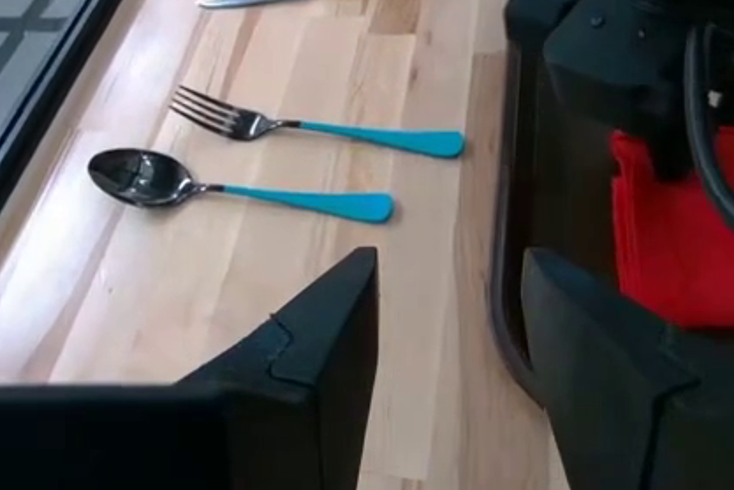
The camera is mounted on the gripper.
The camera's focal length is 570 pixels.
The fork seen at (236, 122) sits 0.321 metres from the gripper's fingertips.
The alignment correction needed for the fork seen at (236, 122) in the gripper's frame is 0.130 metres left and 0.042 metres down.
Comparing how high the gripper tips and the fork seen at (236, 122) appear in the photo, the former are lower.
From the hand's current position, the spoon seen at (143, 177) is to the left.
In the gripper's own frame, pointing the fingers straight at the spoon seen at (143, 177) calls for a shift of 0.180 metres left and 0.067 metres down.
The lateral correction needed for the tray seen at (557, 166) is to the right.
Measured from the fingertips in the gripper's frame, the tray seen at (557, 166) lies 0.078 metres right, 0.053 metres down and 0.227 metres forward.
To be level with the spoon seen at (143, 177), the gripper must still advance 0.246 metres.
